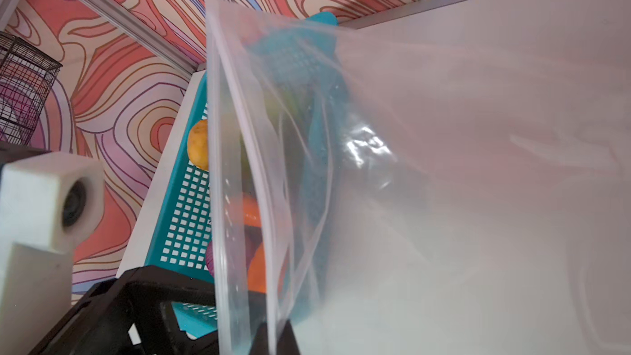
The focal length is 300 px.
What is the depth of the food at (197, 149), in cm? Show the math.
Actual span ≈ 6.1 cm
Edge pixels: (197, 122), (197, 167)
Span in pixels = 167 − 122 = 45 px
Depth = focal length × actual span / span in pixels = 300 × 6.1 / 45 = 40.7 cm
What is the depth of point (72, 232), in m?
0.12
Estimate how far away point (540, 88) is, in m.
0.28
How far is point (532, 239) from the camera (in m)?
0.25
